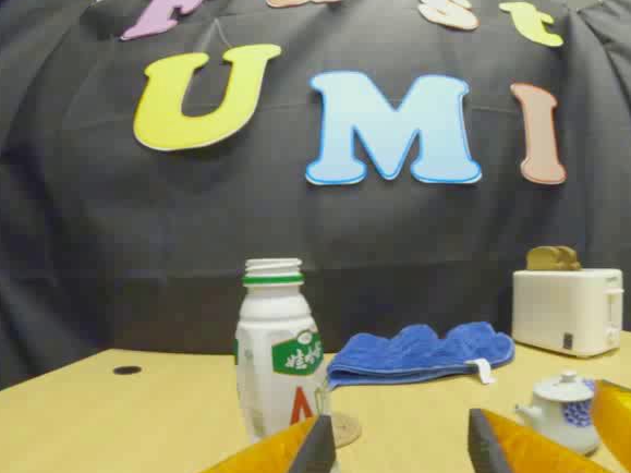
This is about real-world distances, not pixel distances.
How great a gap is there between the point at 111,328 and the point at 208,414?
19.95 inches

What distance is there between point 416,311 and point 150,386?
0.561 m

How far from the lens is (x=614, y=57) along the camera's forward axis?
0.662m

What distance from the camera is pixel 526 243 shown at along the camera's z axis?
0.658m

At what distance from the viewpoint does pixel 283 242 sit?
739mm

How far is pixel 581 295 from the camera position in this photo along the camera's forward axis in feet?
1.555

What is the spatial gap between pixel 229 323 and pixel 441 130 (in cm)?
68.1

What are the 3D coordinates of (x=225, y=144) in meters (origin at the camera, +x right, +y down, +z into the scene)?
(-0.226, -0.251, 0.802)

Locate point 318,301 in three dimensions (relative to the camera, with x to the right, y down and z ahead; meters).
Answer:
(0.004, 0.151, 0.708)

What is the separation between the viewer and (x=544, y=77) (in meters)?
0.719

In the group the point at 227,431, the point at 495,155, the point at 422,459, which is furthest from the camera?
the point at 495,155

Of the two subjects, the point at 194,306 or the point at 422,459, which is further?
the point at 194,306

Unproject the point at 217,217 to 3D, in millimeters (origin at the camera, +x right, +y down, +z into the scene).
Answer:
(-225, -51, 773)

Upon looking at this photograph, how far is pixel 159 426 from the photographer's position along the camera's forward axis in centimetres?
39.5

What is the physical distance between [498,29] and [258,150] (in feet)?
2.626

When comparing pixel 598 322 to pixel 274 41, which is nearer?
pixel 598 322

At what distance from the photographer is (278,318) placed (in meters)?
0.222

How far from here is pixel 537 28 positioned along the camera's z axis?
2.436 ft

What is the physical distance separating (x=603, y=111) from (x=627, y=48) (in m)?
0.318

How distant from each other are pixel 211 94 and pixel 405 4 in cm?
63.7

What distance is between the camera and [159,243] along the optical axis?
2.595ft

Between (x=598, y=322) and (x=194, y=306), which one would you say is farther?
(x=194, y=306)

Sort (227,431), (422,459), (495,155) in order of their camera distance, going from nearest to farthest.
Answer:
1. (422,459)
2. (227,431)
3. (495,155)
